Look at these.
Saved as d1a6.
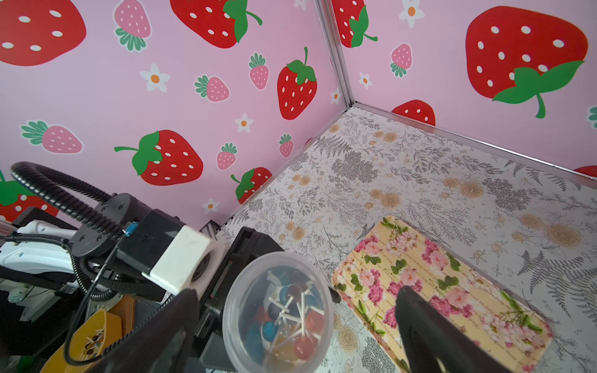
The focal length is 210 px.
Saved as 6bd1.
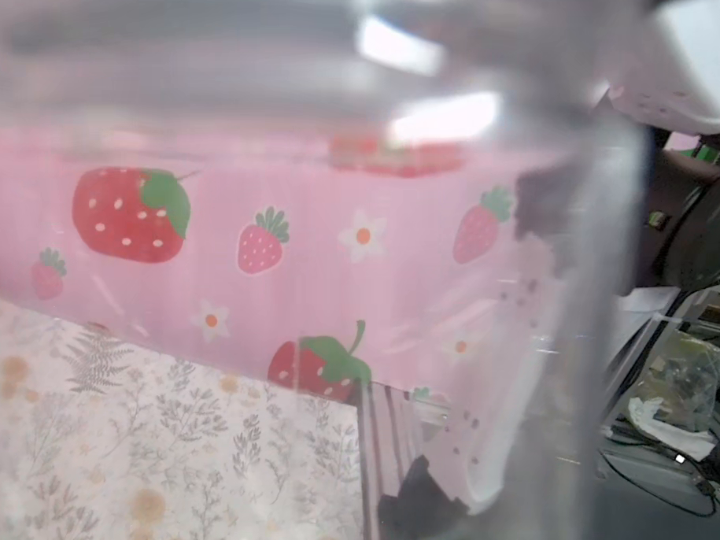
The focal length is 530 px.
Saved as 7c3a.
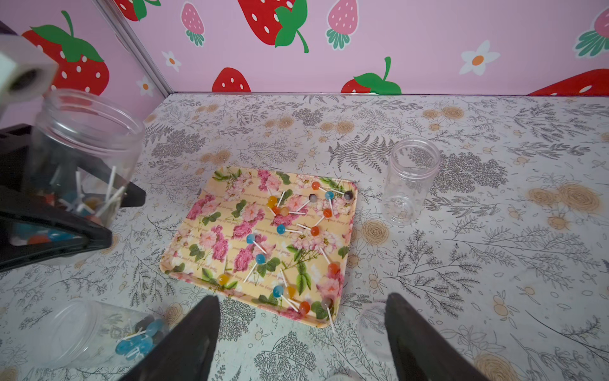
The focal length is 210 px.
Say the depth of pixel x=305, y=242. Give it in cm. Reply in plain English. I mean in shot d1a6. I'd say 59cm.
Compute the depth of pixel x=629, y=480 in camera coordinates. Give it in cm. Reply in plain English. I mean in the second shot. 77cm.
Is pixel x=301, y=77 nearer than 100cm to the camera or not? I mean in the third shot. yep
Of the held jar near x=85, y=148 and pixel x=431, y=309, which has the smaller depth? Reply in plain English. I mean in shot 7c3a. The held jar near x=85, y=148 is nearer.
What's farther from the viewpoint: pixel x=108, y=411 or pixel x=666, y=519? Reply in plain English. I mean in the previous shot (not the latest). I'd go with pixel x=666, y=519.
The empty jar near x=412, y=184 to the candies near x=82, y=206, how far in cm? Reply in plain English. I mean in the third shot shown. Estimated: 31cm.
